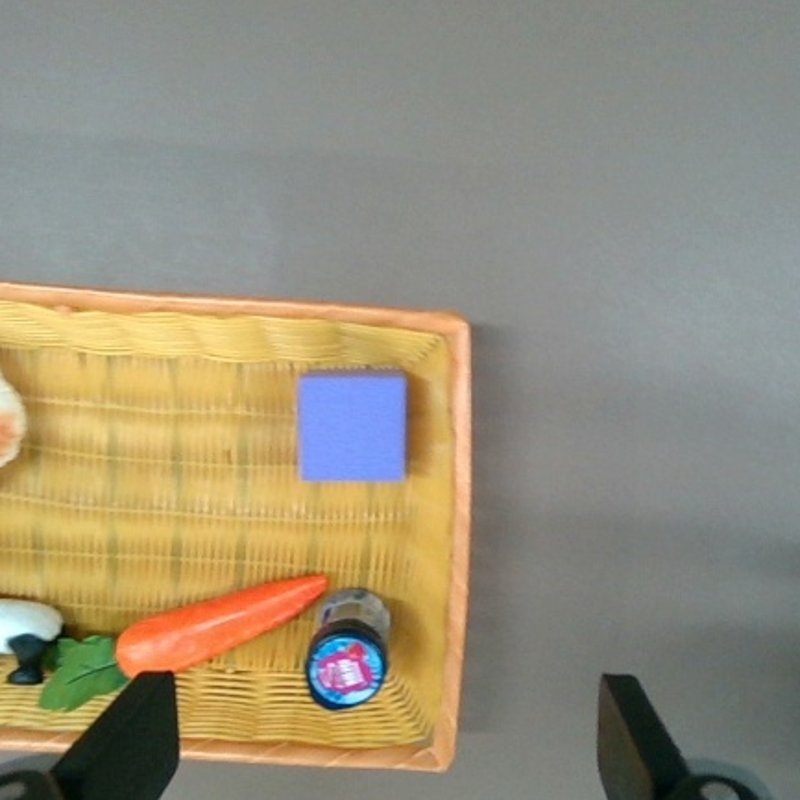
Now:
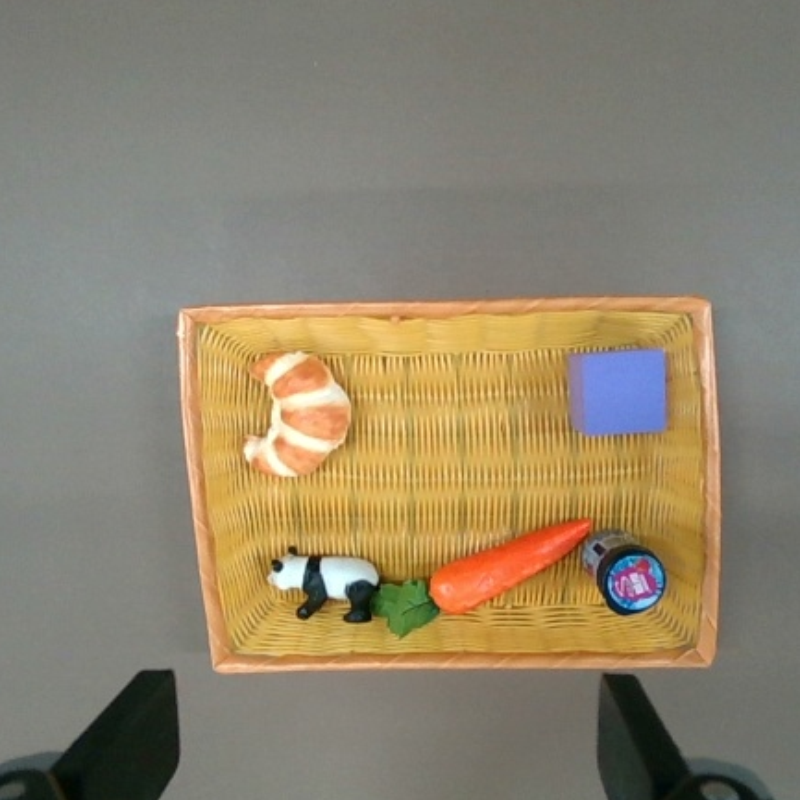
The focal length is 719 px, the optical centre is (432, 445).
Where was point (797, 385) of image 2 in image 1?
[596, 430]
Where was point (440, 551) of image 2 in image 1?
[147, 598]
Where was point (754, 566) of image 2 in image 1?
[531, 641]
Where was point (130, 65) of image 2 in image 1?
out of view
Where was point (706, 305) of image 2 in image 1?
[463, 326]
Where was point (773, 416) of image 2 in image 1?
[564, 465]
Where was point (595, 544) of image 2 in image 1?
[328, 607]
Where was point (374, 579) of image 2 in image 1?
[49, 631]
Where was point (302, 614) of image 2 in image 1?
out of view
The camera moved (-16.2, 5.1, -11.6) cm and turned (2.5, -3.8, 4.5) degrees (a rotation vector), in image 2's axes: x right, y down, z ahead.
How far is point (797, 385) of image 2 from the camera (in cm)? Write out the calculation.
In image 1: (596, 430)
Lens distortion: small
Corrected for the turn = (596, 430) rotated by (-2.5, 3.8, -4.5) degrees = (646, 446)
Shift in x = 646 - 797 = -151 px
Pixels from centre = 646 - 432 = 214 px
Depth = (focal length · move right - pixels from centre · move ahead) / shift = (719 · (-16.2) - 214 · (-11.6)) / (-151) = (-11647.8 - (-2482.4)) / (-151) = -9165.4 / (-151) = 60.7 cm
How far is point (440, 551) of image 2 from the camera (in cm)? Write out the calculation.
In image 1: (147, 598)
Lens distortion: small
Corrected for the turn = (147, 598) rotated by (-2.5, 3.8, -4.5) degrees = (212, 647)
Shift in x = 212 - 440 = -228 px
Pixels from centre = 212 - 432 = -220 px
Depth = (focal length · move right - pixels from centre · move ahead) / shift = (719 · (-16.2) - (-220) · (-11.6)) / (-228) = (-11647.8 - 2552) / (-228) = -14199.8 / (-228) = 62.3 cm
